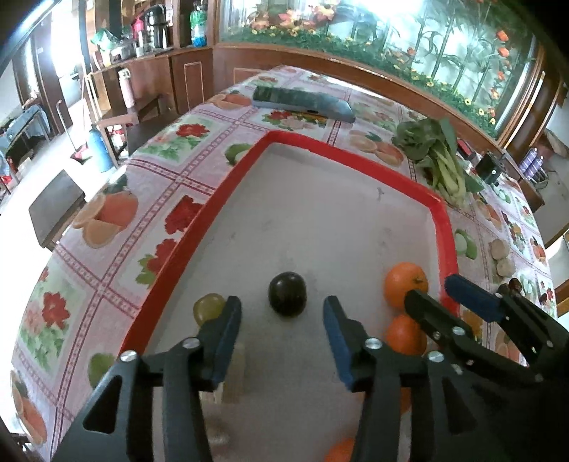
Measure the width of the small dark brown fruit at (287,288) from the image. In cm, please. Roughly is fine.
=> 2
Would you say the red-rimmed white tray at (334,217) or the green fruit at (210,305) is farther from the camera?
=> red-rimmed white tray
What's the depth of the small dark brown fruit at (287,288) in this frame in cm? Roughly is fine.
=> 13
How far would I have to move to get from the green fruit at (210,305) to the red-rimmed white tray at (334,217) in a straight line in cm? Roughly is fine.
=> 12
